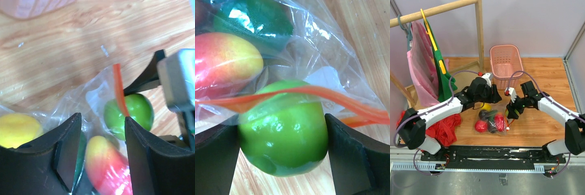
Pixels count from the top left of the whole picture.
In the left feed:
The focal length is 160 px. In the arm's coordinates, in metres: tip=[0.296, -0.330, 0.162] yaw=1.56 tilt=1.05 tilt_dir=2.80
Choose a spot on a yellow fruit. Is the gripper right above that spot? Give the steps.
Yellow fruit: at (11, 130)
Going straight down, the gripper lands at: (60, 115)
Gap right in the image ≈ -0.075 m
Gap up in the image ≈ -0.018 m
Image right, in the arm's axes = (cos(yaw), sin(yaw)) = (cos(1.56), sin(1.56)) = (0.011, 1.000)
Image up, in the arm's axes = (-sin(yaw), cos(yaw)) = (-1.000, 0.011)
Move = gap right × image right + gap up × image up = -0.075 × (0.011, 1.000) + (-0.018) × (-1.000, 0.011) = (0.017, -0.075) m
New position = tip + move = (0.296, -0.330) + (0.017, -0.075) = (0.313, -0.405) m
Length of the move = √(0.017² + (-0.075)²) = 0.077 m
Lined up (within 0.02 m)? 0.077 ≥ 0.02, so no
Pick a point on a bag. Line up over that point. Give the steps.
Bag: at (72, 101)
Going straight down, the gripper lands at: (60, 115)
Gap right in the image ≈ 0.021 m
Gap up in the image ≈ 0.025 m
Image right, in the arm's axes = (cos(yaw), sin(yaw)) = (cos(1.56), sin(1.56)) = (0.011, 1.000)
Image up, in the arm's axes = (-sin(yaw), cos(yaw)) = (-1.000, 0.011)
Move = gap right × image right + gap up × image up = 0.021 × (0.011, 1.000) + 0.025 × (-1.000, 0.011) = (-0.025, 0.021) m
New position = tip + move = (0.296, -0.330) + (-0.025, 0.021) = (0.271, -0.309) m
Length of the move = √((-0.025)² + 0.021²) = 0.033 m
Lined up before moving (within 0.02 m)? 0.033 ≥ 0.02, so no
